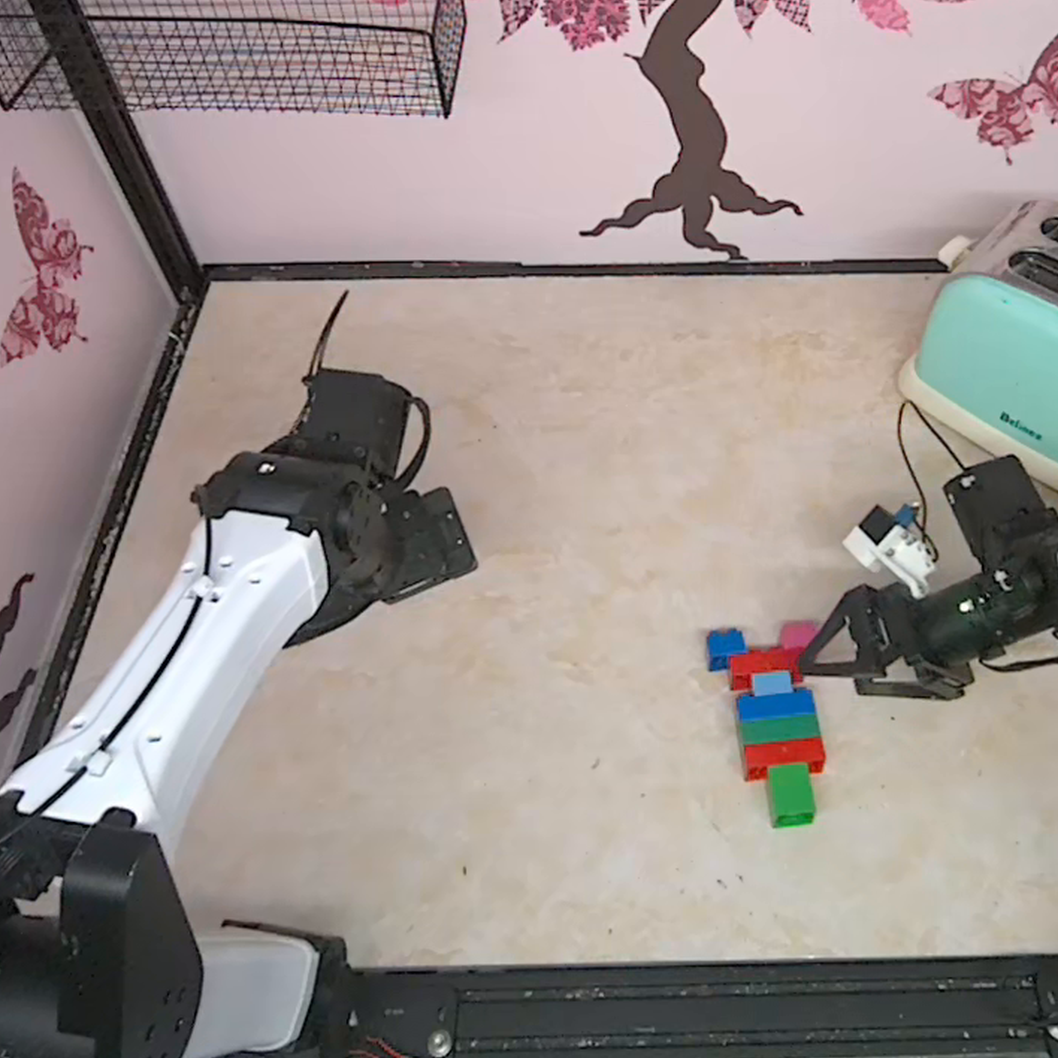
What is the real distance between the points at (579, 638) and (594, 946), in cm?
24.5
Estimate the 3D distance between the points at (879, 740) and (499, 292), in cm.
63.4
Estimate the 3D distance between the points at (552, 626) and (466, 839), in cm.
18.9
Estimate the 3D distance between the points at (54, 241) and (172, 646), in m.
0.676
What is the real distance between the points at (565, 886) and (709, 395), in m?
0.490
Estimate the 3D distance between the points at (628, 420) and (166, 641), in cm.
64.8
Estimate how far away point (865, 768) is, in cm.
88.3
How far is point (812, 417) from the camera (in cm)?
111.1
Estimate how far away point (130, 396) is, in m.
1.164
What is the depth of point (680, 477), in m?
1.066
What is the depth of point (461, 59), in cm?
95.3
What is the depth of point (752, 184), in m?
1.213
